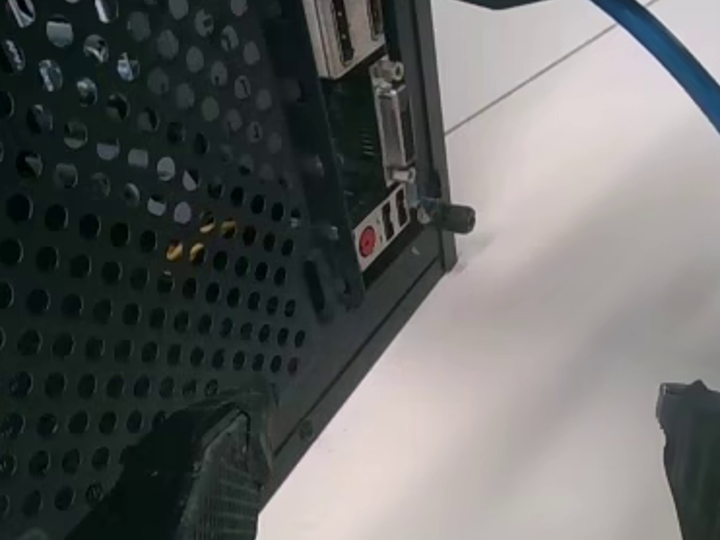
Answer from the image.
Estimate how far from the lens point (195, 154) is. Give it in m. 0.165 m
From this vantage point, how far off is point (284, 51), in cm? 18.1 cm
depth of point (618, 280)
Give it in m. 0.259 m
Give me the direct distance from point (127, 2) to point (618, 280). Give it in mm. 181 mm
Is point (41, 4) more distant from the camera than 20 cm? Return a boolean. false
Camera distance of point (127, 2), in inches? 5.7 in
